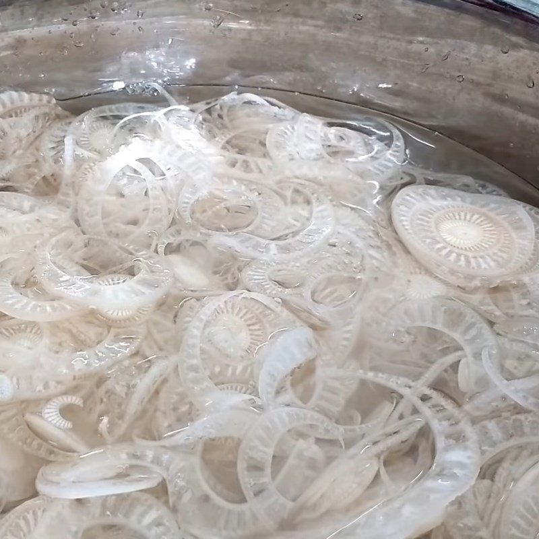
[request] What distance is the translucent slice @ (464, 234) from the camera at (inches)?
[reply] 13.3 in
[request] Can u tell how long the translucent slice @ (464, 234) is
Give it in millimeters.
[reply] 53 mm
